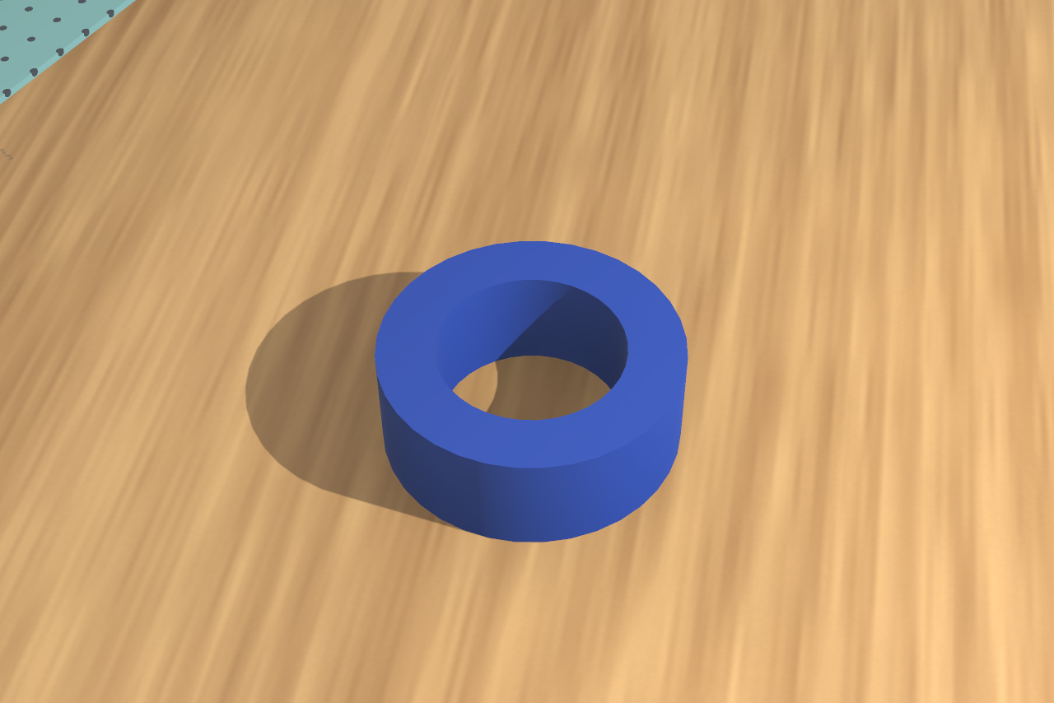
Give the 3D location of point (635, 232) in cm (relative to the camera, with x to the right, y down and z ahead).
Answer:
(2.1, -2.3, 31.7)

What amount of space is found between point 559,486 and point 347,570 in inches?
1.46

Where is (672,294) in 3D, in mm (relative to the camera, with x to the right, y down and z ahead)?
(27, -11, 305)

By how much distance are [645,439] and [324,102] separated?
0.126 meters

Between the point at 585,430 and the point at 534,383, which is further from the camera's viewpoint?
the point at 534,383

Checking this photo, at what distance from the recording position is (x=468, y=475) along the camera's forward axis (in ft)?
0.841

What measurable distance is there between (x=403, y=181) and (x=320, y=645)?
4.32 inches

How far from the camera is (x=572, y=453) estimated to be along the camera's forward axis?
254 millimetres

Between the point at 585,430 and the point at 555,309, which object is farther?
the point at 555,309

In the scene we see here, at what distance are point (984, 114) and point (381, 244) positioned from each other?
0.130 meters

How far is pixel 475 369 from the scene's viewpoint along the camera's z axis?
0.292 m

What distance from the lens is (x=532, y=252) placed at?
285 mm

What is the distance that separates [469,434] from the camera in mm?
257

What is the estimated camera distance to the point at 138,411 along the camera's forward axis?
286 mm

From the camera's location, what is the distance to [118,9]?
36.7 centimetres

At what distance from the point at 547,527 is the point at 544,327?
42mm

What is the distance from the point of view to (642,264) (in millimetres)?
311

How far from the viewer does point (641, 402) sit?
26.1 cm

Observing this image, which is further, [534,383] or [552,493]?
[534,383]

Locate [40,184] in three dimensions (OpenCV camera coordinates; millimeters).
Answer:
(-98, -33, 328)
